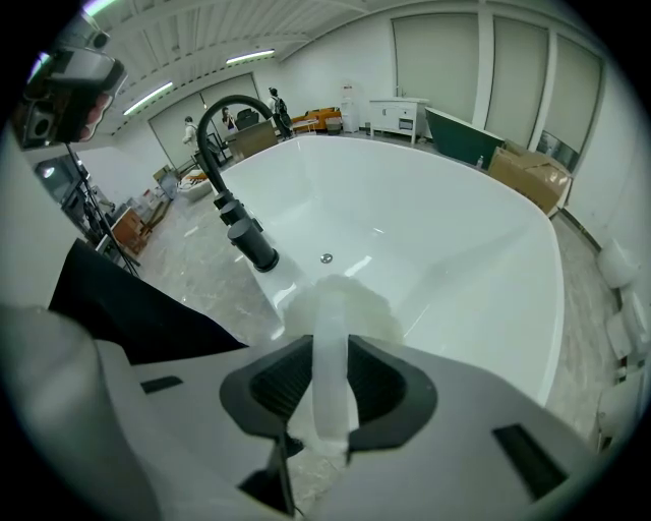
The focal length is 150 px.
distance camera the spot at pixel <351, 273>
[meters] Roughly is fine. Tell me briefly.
It's about 0.77 m away.
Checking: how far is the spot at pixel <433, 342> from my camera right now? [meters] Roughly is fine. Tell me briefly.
Estimated at 0.46 m.
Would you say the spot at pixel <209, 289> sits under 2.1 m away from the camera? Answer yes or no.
yes
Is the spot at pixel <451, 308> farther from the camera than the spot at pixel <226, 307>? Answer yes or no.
no
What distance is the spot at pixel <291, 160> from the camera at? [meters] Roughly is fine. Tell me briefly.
0.97 m or so.
